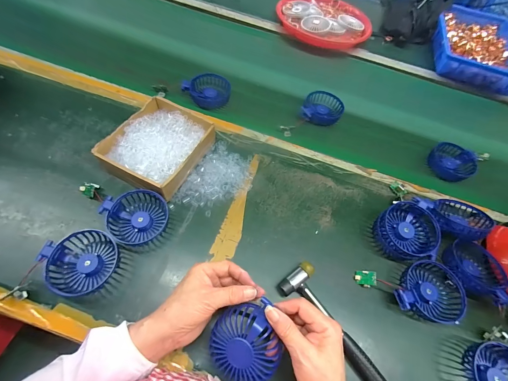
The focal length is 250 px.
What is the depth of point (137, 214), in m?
0.396
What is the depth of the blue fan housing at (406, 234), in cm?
43.3
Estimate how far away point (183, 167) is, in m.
0.443
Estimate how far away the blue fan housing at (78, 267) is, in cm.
37.1
